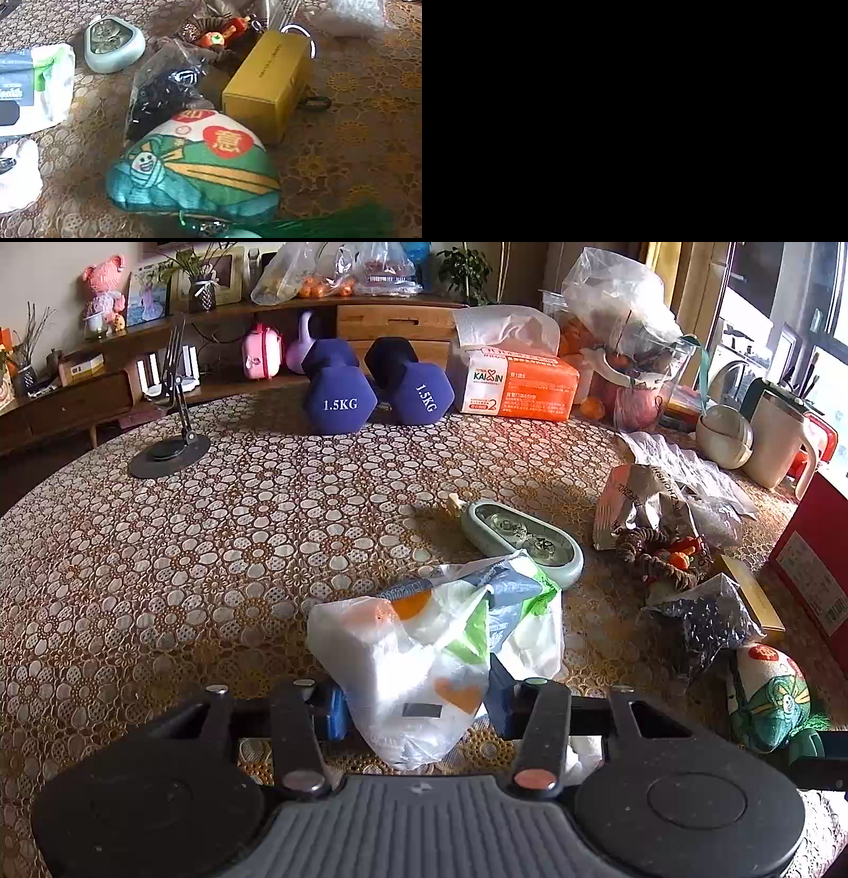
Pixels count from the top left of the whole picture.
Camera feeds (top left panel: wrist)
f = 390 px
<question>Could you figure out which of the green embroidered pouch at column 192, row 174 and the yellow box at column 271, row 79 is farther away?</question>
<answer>the yellow box</answer>
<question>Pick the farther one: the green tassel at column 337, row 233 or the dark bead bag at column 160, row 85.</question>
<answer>the dark bead bag</answer>
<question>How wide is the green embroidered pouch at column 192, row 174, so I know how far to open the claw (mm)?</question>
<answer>roughly 73 mm</answer>
